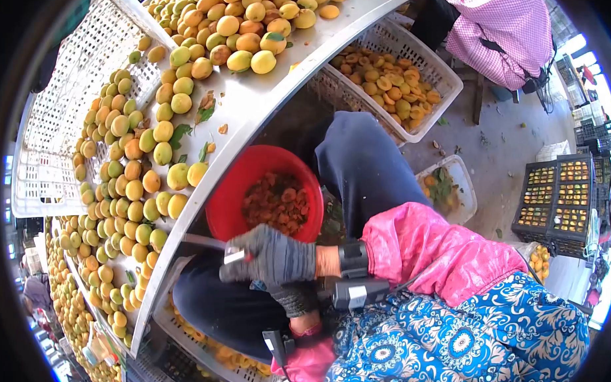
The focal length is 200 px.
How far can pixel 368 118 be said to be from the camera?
265 millimetres

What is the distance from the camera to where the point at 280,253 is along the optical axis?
232 millimetres

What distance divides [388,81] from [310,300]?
62.6 centimetres

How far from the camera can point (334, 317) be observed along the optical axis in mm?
318

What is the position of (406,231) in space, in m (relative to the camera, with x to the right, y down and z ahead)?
(0.134, 0.053, 0.243)

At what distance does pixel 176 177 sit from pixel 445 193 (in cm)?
88.9

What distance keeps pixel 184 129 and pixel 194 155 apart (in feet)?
0.221

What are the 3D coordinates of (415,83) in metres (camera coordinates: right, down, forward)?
(0.353, -0.360, 0.531)

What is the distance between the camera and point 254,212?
2.182 feet

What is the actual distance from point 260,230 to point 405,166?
218 millimetres

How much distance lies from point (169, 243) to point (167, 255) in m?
0.024

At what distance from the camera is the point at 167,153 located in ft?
1.072

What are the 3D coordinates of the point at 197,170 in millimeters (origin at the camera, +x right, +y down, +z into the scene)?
(-181, -35, 306)

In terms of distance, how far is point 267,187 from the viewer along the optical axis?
0.668 metres

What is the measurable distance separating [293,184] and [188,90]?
17.38 inches

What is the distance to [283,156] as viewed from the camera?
1.743ft

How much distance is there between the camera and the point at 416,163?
70.9cm

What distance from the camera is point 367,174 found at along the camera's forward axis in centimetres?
25.8
